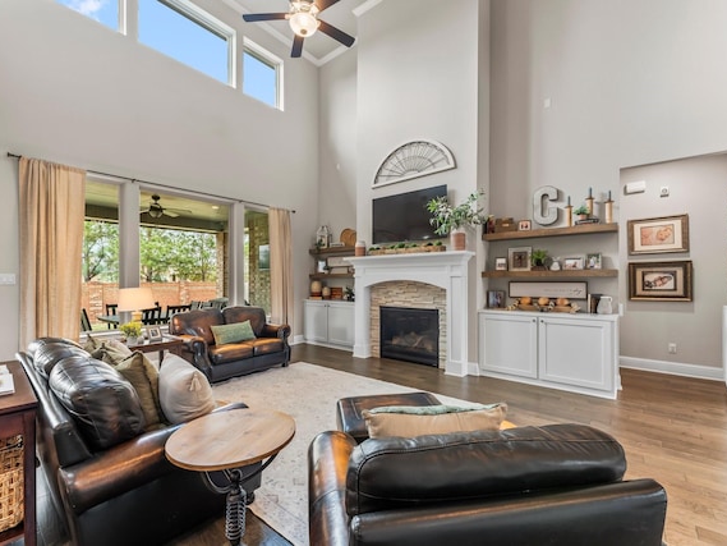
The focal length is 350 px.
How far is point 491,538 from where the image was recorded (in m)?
0.83

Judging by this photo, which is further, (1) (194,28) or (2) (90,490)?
(1) (194,28)

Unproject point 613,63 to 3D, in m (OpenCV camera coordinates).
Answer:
(2.93, -2.46, 4.18)

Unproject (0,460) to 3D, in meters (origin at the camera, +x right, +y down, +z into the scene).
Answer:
(-1.61, 0.83, 1.51)

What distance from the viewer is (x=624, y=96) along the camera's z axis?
4.10 meters

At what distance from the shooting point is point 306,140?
6.99 meters

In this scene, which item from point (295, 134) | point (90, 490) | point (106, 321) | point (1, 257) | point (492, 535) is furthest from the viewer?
point (295, 134)

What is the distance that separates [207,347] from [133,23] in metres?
4.39

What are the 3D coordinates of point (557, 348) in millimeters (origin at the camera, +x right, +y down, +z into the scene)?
(2231, 866, 4084)

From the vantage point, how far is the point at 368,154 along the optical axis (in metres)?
5.82

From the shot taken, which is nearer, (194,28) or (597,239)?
(597,239)

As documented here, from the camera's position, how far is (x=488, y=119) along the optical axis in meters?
4.95

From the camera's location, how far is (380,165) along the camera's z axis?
18.5ft

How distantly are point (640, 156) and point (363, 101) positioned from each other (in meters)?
3.99

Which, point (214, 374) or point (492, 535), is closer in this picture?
point (492, 535)

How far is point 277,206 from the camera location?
6.45 meters

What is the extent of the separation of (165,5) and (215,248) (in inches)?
146

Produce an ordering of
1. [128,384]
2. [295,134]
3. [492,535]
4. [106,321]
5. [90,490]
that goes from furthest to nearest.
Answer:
[295,134], [106,321], [128,384], [90,490], [492,535]

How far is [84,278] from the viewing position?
14.6 ft

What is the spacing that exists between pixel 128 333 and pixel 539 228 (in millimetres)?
5003

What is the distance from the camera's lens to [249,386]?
404cm

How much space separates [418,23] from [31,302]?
620cm

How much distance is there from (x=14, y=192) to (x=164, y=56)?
8.74 ft
